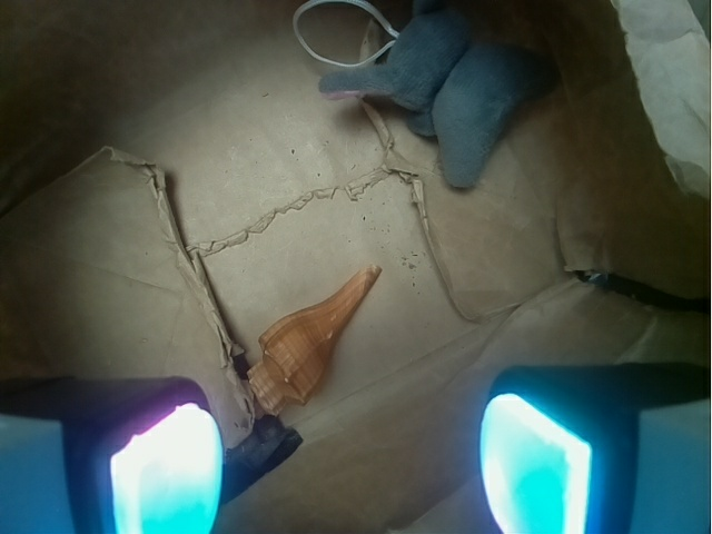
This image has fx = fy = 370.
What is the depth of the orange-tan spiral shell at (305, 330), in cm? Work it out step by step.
Actual span ≈ 2.8 cm
Opposite edges: (283, 318), (335, 347)
Span in pixels = √((335 − 283)² + (347 − 318)²) = 60 px
Distance = focal length × actual span ÷ span in pixels = 370 × 2.8 ÷ 60 = 17.3 cm
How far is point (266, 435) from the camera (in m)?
0.171
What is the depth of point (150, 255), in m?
0.178
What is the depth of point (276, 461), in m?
0.172
